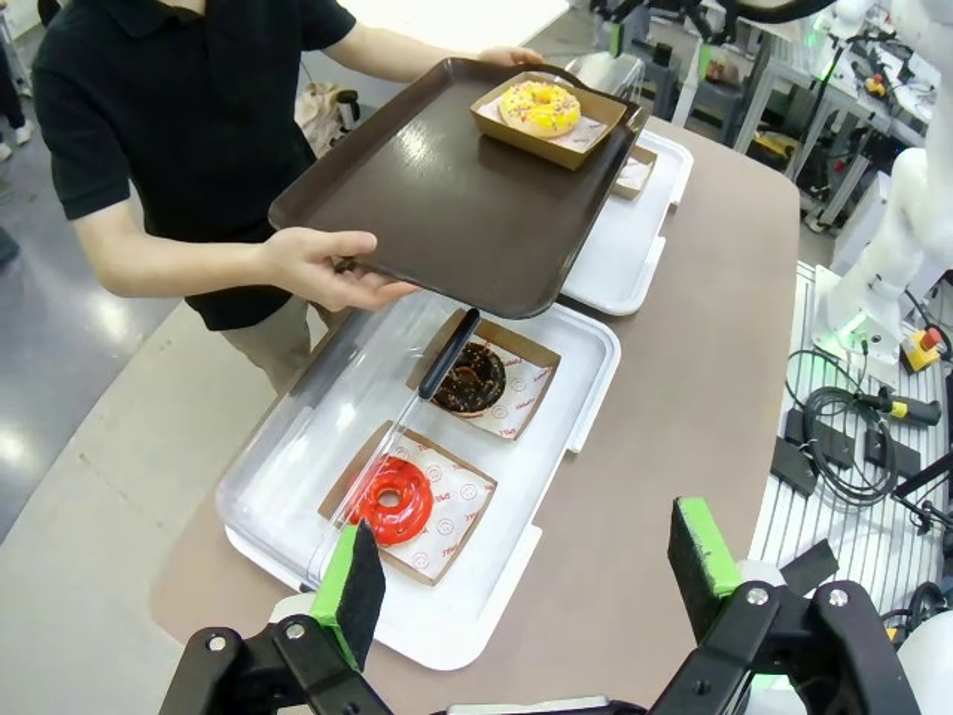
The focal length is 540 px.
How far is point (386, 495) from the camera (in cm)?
56.9
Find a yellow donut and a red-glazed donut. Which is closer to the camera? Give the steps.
Yellow donut: pixel (544, 118), depth ~ 60.1 cm
Red-glazed donut: pixel (395, 525), depth ~ 54.0 cm
Comparison: 54.0 < 60.1
Answer: red-glazed donut
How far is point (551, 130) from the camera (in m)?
0.608
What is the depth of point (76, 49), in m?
0.383
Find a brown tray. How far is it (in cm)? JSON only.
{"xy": [425, 201], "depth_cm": 59.1}
